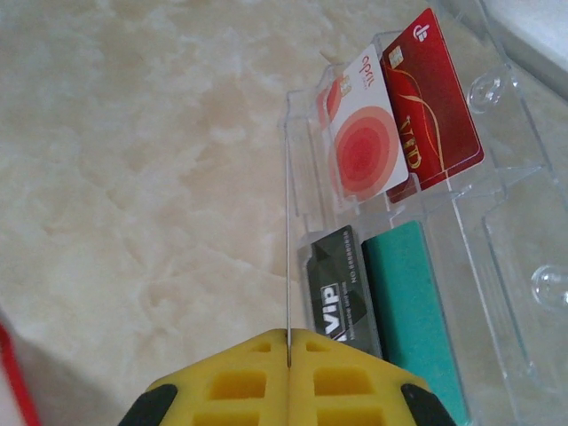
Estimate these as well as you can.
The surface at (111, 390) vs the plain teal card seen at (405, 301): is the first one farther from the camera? yes
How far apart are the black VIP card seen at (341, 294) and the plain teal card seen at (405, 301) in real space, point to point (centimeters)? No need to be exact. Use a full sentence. The estimated distance from the plain teal card seen at (405, 301) to the black VIP card seen at (341, 294) is 4 centimeters.
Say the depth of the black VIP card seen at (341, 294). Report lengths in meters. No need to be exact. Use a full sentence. The depth of the black VIP card seen at (341, 294) is 0.18 meters.
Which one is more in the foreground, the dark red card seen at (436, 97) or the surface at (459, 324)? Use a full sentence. Measured from the camera, the closer of the dark red card seen at (436, 97) and the surface at (459, 324) is the dark red card seen at (436, 97).
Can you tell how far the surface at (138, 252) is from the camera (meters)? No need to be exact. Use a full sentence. The surface at (138, 252) appears at a camera distance of 0.22 meters.
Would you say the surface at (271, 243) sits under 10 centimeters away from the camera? no
